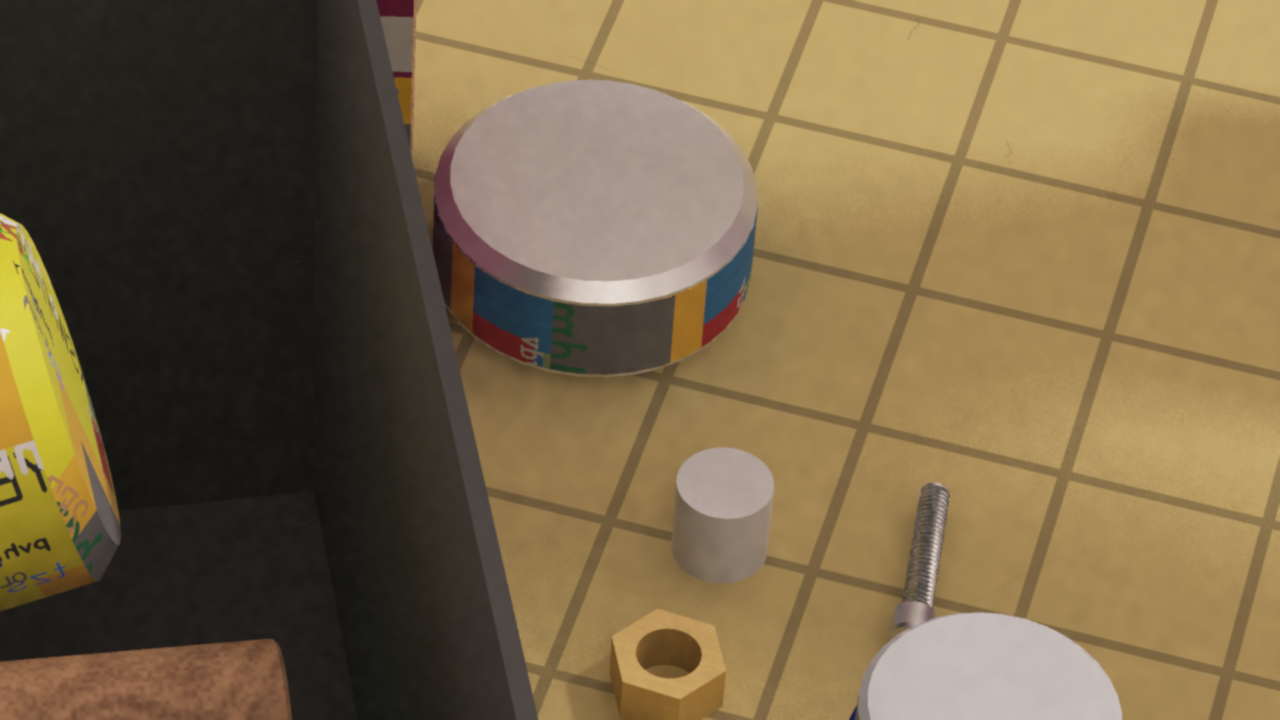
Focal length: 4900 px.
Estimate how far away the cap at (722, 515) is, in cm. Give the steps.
Real size ≈ 3.4 cm
Edge pixels: (717, 582), (728, 448)
Size in the image = sqrt((728 - 717)^2 + (582 - 448)^2) = 134 px
Distance from the camera = focal length * real size / size in the image = 4900 * 3.4 / 134 = 124.3 cm
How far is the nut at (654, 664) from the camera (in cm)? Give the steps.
Real size ≈ 2.8 cm
Edge pixels: (610, 664), (723, 664)
Size in the image = 723 - 610 = 113 px
Distance from the camera = focal length * real size / size in the image = 4900 * 2.8 / 113 = 121.4 cm
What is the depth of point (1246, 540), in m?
1.25
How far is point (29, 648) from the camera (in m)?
1.20
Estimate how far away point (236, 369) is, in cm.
120.5
